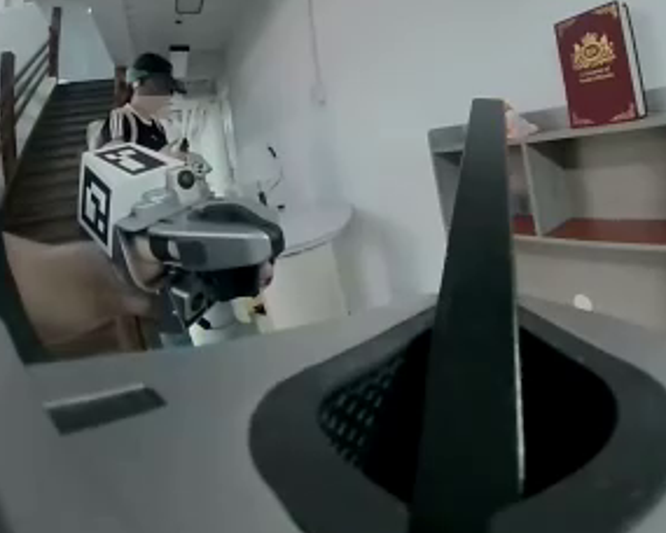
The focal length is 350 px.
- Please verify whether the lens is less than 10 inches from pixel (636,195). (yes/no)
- no
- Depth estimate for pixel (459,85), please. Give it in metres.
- 0.840 metres
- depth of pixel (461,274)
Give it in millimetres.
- 84 millimetres
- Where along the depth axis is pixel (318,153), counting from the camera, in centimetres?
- 194.1 centimetres
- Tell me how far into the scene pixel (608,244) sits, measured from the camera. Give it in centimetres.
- 51.2 centimetres
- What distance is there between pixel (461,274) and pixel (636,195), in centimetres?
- 70.9 centimetres
